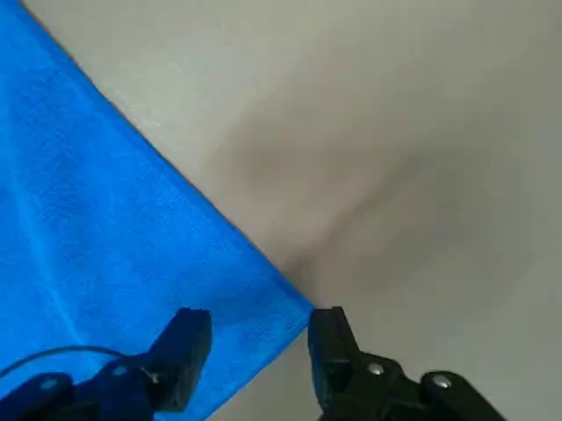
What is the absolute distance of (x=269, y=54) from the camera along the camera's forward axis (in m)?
0.15

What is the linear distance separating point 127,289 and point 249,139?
99 mm

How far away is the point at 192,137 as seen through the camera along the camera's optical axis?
0.16 m

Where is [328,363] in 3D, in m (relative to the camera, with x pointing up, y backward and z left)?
(-0.045, -0.103, -0.014)

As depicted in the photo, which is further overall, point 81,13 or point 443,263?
point 443,263

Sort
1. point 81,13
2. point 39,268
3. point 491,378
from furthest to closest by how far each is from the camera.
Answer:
point 491,378 > point 39,268 > point 81,13

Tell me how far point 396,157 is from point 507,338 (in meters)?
0.12

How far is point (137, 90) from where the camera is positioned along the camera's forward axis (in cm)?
15.2

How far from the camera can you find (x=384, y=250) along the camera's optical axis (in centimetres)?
17.5

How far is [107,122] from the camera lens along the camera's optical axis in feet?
0.50

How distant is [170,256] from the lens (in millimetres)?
169

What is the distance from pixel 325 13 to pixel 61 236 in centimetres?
16.0

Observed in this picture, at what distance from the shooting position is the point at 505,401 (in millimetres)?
202

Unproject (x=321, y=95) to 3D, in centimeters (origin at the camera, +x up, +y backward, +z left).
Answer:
(5.4, -15.5, -1.7)

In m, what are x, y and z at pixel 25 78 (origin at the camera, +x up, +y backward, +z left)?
(0.059, -0.146, 0.112)

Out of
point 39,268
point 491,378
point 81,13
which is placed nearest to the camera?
point 81,13

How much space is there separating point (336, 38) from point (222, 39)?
5.0cm

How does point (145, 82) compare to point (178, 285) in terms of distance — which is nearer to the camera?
point (145, 82)

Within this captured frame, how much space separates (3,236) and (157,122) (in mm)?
94

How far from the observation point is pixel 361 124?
159mm

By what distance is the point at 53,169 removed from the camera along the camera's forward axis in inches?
6.13

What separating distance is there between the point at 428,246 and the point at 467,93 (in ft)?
0.25
